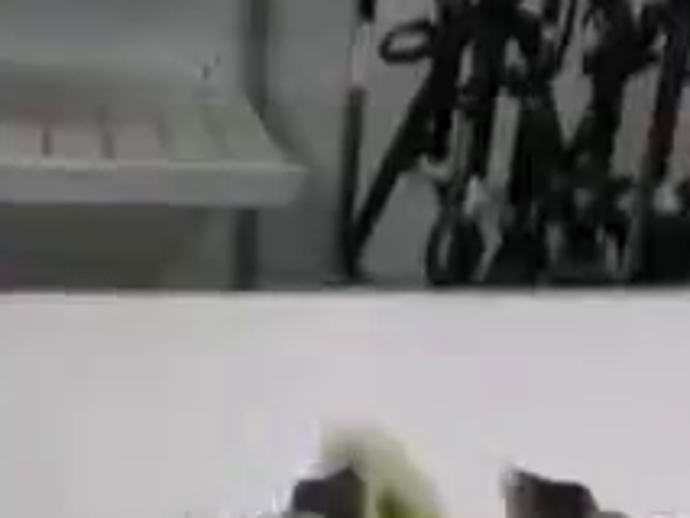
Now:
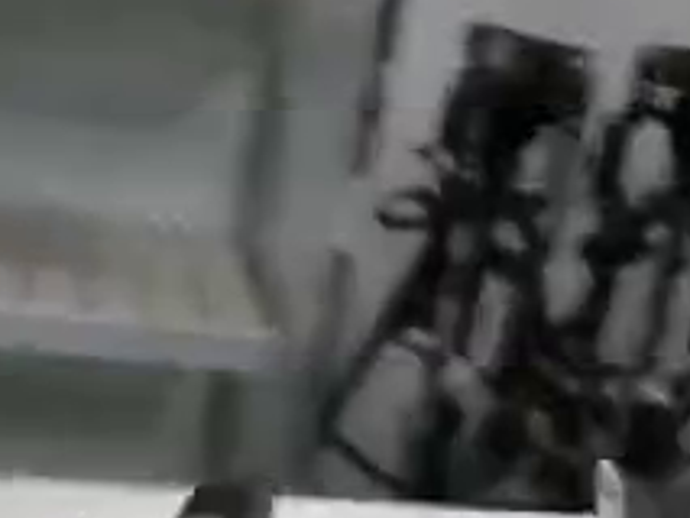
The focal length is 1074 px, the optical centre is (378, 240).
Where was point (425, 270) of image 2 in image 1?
[433, 97]
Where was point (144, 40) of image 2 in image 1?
out of view
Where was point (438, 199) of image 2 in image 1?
[438, 27]
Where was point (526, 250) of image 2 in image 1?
[532, 70]
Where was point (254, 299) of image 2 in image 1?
[272, 138]
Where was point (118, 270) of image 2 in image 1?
[133, 122]
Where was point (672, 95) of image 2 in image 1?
out of view
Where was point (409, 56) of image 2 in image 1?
out of view
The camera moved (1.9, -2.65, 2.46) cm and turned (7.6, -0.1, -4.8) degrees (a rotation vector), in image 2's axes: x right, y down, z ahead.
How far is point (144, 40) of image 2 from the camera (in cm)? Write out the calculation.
In image 1: out of view, so can't triangulate
Estimated depth ≈ 127.7 cm
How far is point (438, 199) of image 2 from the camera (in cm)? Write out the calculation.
In image 1: (438, 27)
Lens distortion: small
Without the rotation = (438, 27) rotated by (-7.6, 0.1, 4.8) degrees = (450, 178)
Disparity in y = 178 - 199 = -21 px
Pixels from centre = 178 - 240 = -62 px
Depth = (focal length · move down - pixels from centre · move ahead) / disparity = (1074 · (-2.65) - (-62) · 2.46) / (-21) = (-2846.1 - (-152.52)) / (-21) = -2693.58 / (-21) = 128.3 cm
